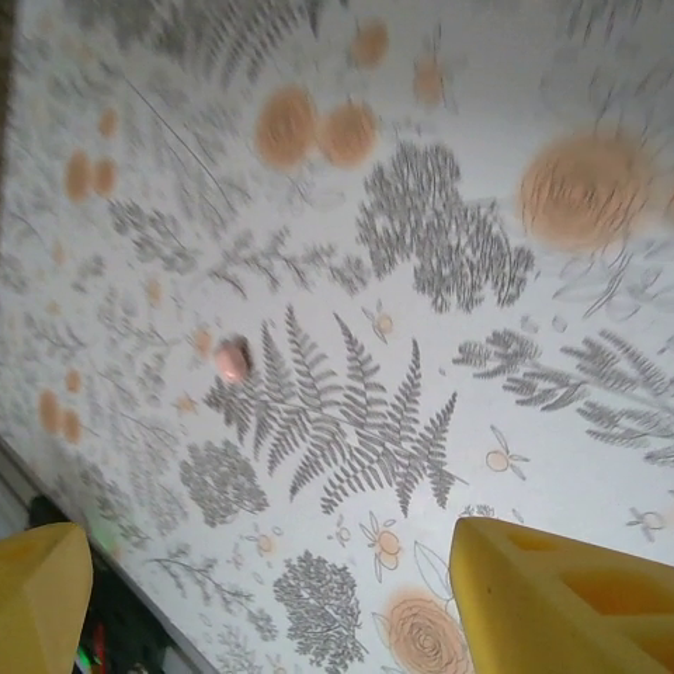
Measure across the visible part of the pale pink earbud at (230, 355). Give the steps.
Real size ~ 2.4 cm
Opposite edges: (229, 340), (234, 382)
Size in the image = sqrt((234 - 229)**2 + (382 - 340)**2) = 42 px
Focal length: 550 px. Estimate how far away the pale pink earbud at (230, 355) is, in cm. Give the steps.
Depth = focal length * real size / size in the image = 550 * 2.4 / 42 = 31.4 cm
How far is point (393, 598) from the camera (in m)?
0.250
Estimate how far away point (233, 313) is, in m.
0.315
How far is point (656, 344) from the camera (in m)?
0.178
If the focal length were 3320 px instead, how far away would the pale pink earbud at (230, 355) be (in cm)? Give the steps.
Depth = focal length * real size / size in the image = 3320 * 2.4 / 42 = 189.7 cm
